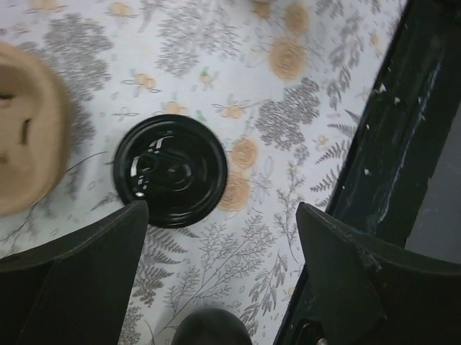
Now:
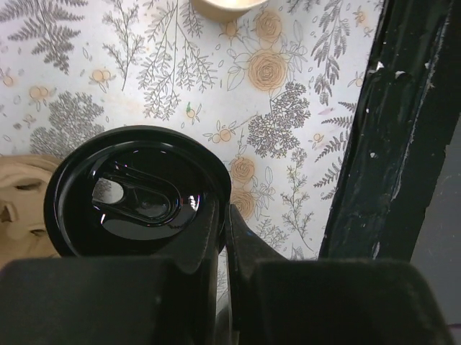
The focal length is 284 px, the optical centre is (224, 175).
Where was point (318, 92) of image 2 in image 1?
[329, 95]
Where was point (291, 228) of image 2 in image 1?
[280, 232]
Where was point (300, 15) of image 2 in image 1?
[324, 19]
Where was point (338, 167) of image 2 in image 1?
[335, 175]
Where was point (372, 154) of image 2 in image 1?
[366, 171]
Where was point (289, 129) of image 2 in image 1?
[298, 123]
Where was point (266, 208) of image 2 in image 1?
[260, 202]
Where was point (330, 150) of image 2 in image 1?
[331, 155]
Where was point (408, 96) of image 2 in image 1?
[402, 123]
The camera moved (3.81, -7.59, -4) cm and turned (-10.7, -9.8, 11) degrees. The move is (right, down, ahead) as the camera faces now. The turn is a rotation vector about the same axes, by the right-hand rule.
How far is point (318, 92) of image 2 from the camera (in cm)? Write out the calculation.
In image 1: (329, 95)
Lens distortion: small
With the camera's turn undone = (329, 95) rotated by (10.7, 9.8, -11) degrees = (374, -3)
Disparity in y = -3 - 92 = -95 px
Pixels from centre = -3 - 175 = -178 px
Depth = (focal length * move down - pixels from centre * move ahead) / disparity = (284 * (-7.59) - (-178) * (-4)) / (-95) = (-2155.56 - 712) / (-95) = -2867.56 / (-95) = 30.2 cm
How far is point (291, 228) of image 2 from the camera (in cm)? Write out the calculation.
In image 1: (280, 232)
Lens distortion: small
With the camera's turn undone = (280, 232) rotated by (10.7, 9.8, -11) degrees = (336, 163)
Disparity in y = 163 - 228 = -65 px
Pixels from centre = 163 - 175 = -12 px
Depth = (focal length * move down - pixels from centre * move ahead) / disparity = (284 * (-7.59) - (-12) * (-4)) / (-65) = (-2155.56 - 48) / (-65) = -2203.56 / (-65) = 33.9 cm
